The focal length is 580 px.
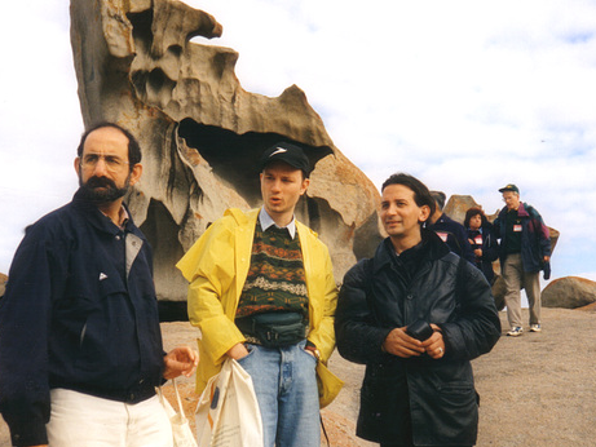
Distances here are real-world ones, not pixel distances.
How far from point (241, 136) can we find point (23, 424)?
35.2 feet

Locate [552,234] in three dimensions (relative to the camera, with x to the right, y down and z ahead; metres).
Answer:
(6.63, 0.29, 15.66)

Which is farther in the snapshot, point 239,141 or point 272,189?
point 239,141

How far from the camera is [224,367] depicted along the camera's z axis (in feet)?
8.25

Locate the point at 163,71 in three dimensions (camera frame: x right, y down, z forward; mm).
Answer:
(-2367, -2671, 10200)

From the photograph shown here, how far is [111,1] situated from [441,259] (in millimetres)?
7842

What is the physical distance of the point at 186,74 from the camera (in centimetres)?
1068

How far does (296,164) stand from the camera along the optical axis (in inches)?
113

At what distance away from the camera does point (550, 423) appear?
512cm

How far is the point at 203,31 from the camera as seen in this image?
1061 centimetres

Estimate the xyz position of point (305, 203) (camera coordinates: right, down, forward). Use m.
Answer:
(0.16, -0.43, 12.56)

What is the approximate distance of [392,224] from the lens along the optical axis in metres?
2.95

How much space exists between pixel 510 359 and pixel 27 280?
6.37 m

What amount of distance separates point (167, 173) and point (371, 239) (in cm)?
600

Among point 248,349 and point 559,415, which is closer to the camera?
point 248,349

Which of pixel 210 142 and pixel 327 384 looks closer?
pixel 327 384

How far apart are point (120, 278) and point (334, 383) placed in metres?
1.28

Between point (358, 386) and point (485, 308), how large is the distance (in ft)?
13.6

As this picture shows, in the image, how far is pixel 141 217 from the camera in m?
9.49

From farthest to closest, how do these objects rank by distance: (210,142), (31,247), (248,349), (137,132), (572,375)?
(210,142) > (137,132) > (572,375) > (248,349) > (31,247)

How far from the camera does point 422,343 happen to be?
8.54 ft

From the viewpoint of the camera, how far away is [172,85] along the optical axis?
34.4ft

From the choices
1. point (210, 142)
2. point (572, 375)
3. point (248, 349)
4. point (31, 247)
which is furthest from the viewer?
point (210, 142)
